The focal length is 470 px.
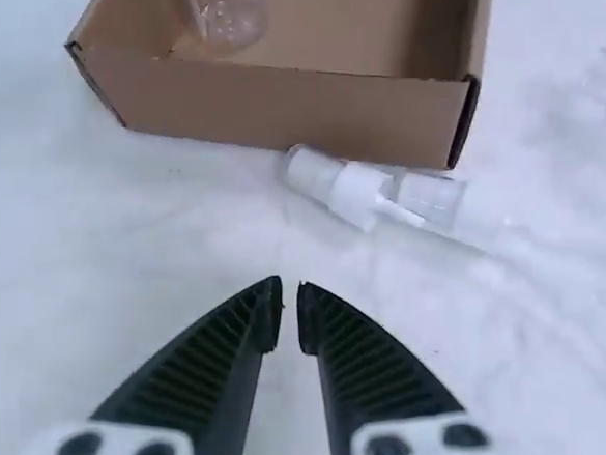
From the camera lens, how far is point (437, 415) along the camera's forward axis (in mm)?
80

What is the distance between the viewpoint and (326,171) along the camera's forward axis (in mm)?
192

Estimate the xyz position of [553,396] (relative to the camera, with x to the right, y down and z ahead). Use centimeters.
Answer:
(8.5, 5.8, 15.9)

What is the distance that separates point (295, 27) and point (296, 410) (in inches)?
7.78

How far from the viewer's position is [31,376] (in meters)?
0.18

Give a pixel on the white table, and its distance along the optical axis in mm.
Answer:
(82, 238), 203 mm

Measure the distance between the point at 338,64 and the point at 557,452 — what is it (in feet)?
0.63

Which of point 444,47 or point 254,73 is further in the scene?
point 444,47

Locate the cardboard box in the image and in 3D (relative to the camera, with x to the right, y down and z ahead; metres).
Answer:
[278,109], at (-0.010, -0.047, 0.186)

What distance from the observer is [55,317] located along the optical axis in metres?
0.19

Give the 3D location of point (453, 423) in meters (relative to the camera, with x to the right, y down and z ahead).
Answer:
(0.025, 0.032, 0.077)

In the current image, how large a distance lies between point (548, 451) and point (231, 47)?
0.23 m

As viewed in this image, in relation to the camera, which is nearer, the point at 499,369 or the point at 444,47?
the point at 499,369

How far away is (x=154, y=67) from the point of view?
179 millimetres

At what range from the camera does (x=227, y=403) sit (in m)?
0.09

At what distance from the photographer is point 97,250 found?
200 millimetres

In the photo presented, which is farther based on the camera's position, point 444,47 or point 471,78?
point 444,47

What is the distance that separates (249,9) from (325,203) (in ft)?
0.42

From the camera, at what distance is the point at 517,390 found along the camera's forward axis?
16.0 centimetres
